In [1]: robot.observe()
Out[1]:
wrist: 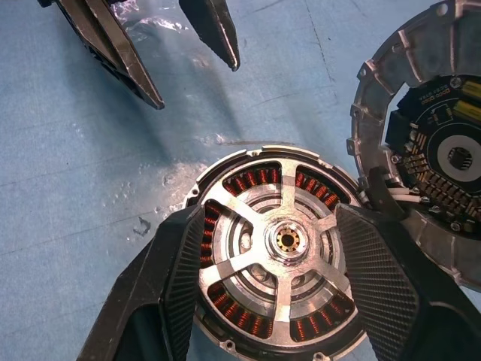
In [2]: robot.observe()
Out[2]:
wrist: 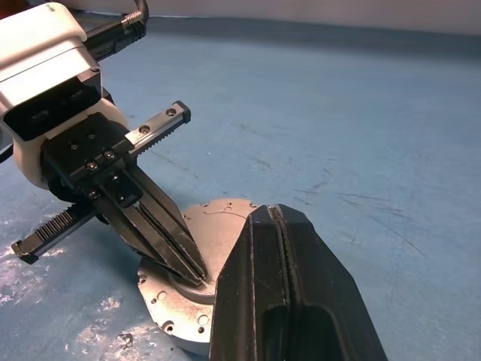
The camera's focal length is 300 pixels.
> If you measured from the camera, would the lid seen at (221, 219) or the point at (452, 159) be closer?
The lid seen at (221, 219)
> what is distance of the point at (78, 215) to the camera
17.0 cm
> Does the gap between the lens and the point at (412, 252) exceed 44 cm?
No
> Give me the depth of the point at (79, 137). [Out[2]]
14.8 cm
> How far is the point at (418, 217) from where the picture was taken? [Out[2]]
22.3 cm
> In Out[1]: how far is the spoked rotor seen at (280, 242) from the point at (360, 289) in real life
4.9 cm
